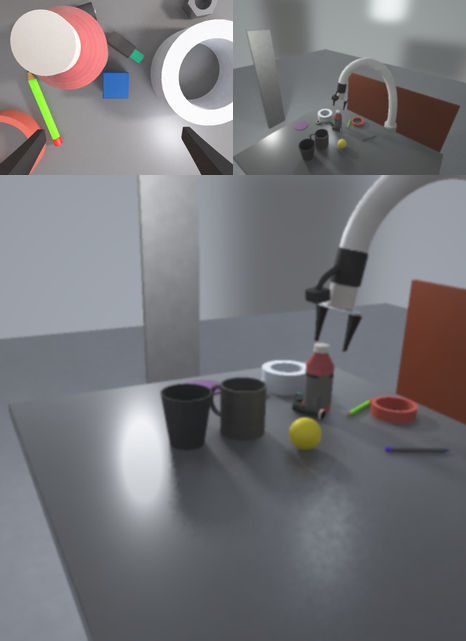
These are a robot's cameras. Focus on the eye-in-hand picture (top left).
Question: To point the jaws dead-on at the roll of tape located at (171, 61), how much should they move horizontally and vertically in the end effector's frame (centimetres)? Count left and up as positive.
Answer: (-6.0, 2.9)

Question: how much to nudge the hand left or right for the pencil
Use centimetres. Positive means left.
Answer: 8.8

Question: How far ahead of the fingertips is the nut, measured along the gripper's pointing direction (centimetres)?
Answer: 12.3

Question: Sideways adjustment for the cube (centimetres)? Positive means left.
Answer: -0.2

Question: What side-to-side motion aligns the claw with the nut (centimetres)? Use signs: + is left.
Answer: -9.9

